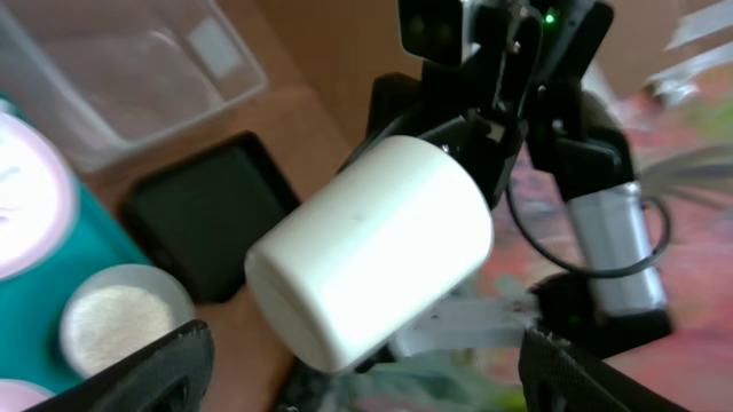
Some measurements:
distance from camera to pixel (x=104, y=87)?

48 cm

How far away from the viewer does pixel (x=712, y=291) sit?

99 cm

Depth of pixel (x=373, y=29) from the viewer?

83 cm

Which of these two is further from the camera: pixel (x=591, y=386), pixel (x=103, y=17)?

pixel (x=103, y=17)

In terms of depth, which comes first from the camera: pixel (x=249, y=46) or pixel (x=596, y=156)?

pixel (x=596, y=156)

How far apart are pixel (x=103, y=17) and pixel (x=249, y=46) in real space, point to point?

33 cm

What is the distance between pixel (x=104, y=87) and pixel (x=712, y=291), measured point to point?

142 cm

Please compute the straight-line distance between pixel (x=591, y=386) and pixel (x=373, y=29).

88 cm

